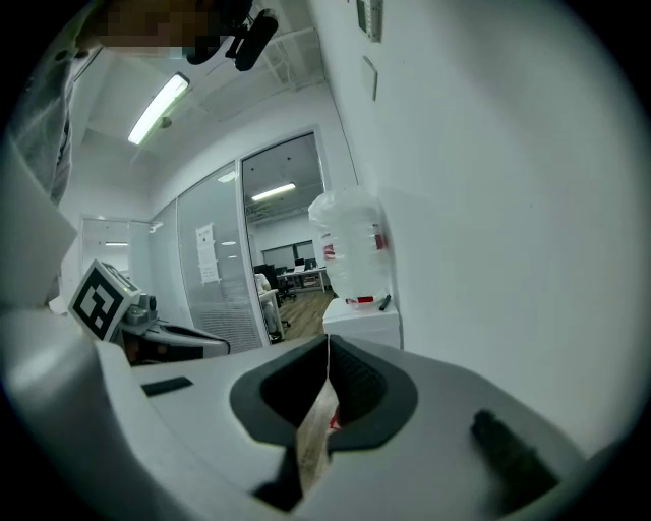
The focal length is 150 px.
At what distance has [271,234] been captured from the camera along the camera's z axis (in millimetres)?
4431

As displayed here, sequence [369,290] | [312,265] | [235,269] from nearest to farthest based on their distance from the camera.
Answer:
[369,290]
[235,269]
[312,265]

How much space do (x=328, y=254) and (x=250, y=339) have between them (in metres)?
1.557

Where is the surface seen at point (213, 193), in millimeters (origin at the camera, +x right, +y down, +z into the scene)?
(-1388, -812, 1505)

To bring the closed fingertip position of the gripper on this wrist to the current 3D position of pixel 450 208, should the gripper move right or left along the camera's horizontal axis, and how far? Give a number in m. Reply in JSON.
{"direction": "right", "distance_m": 0.154}

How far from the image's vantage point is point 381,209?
0.528 m

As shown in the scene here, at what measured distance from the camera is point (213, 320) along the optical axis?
1.604 metres

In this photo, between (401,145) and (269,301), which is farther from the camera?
(269,301)

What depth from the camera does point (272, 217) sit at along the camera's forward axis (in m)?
4.320

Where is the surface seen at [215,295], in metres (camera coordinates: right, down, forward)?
(-1.347, 0.407, 1.561)

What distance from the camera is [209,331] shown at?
164.4 centimetres

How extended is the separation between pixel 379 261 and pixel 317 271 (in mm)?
3829

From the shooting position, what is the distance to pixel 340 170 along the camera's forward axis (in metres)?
1.141

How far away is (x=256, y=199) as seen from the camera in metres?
3.643

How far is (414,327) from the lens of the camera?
0.356 meters

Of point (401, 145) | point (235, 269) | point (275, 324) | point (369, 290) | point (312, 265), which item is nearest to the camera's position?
point (401, 145)

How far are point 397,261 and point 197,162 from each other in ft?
8.955

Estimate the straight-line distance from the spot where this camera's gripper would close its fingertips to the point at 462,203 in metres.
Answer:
0.190

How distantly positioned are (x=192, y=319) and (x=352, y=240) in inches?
98.44

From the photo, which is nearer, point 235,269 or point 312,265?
point 235,269

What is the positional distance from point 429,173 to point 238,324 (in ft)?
6.447

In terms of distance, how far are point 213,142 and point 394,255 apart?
2613 mm

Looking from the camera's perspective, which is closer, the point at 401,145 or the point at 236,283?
the point at 401,145

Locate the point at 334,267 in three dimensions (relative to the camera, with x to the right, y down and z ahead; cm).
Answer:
(2.1, 2.2, 57.4)

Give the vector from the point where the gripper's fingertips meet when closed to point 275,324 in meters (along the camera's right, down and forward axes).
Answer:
(-0.759, 0.848, 1.941)

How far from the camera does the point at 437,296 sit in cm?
21.9

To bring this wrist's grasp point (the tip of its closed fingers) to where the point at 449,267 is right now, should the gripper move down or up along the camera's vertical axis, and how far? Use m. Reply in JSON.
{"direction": "up", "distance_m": 0.045}
